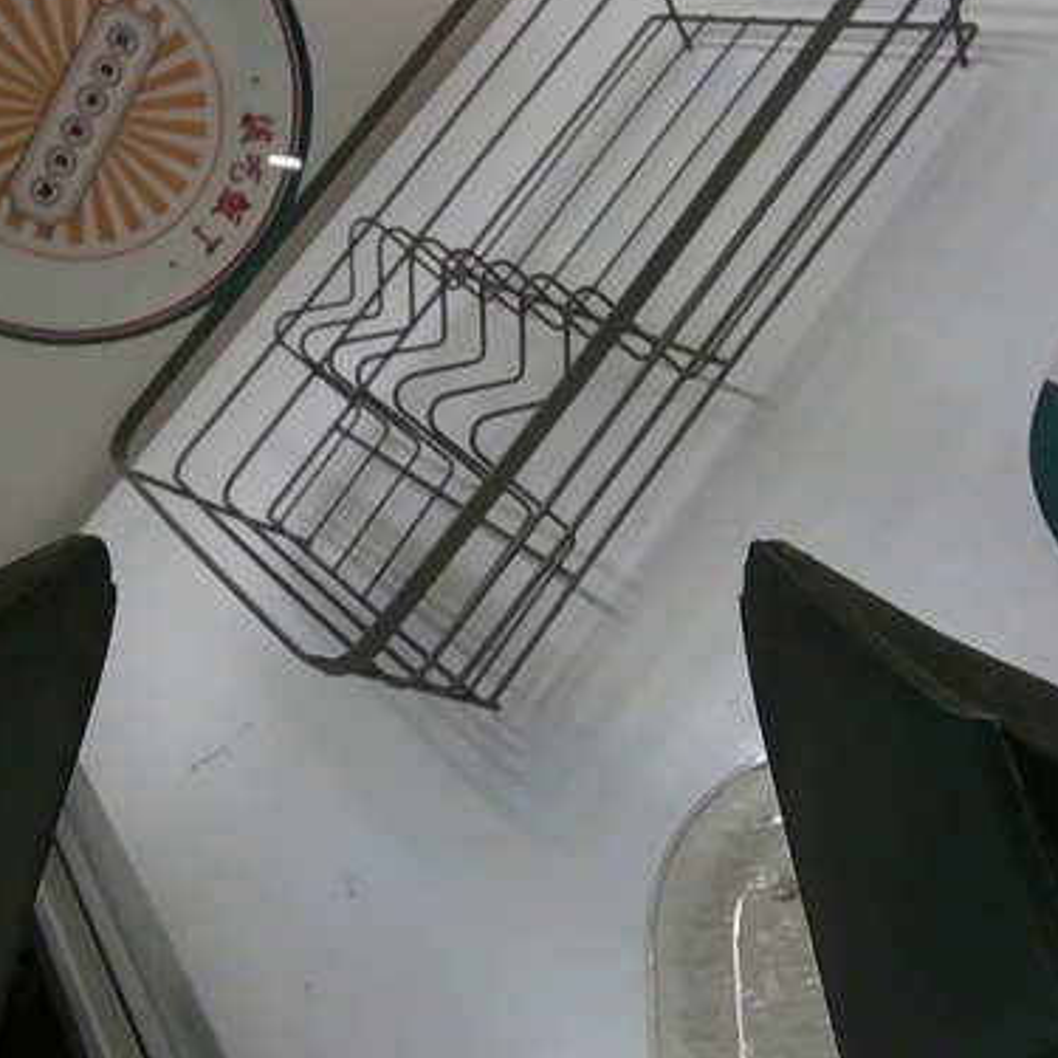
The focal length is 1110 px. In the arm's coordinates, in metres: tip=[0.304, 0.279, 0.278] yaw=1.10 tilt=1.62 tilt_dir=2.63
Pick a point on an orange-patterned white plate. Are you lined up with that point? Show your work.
Orange-patterned white plate: pixel (86, 159)
Where the gripper would land, going straight down: (989, 1022)
Gap right in the picture: about -0.204 m
Gap up in the picture: about 0.306 m
Picture right, in the arm's axes = (cos(yaw), sin(yaw)) = (cos(1.10), sin(1.10)) = (0.454, 0.891)
Picture up, in the arm's axes = (-sin(yaw), cos(yaw)) = (-0.891, 0.454)
Move = gap right * picture right + gap up * picture up = -0.204 * (0.454, 0.891) + 0.306 * (-0.891, 0.454) = (-0.365, -0.043) m
Target = tip + move = (0.304, 0.279) + (-0.365, -0.043) = (-0.061, 0.236) m
Distance to move = sqrt((-0.365)^2 + (-0.043)^2) = 0.368 m
Lined up (within 0.02 m)? 0.368 >= 0.02, so no
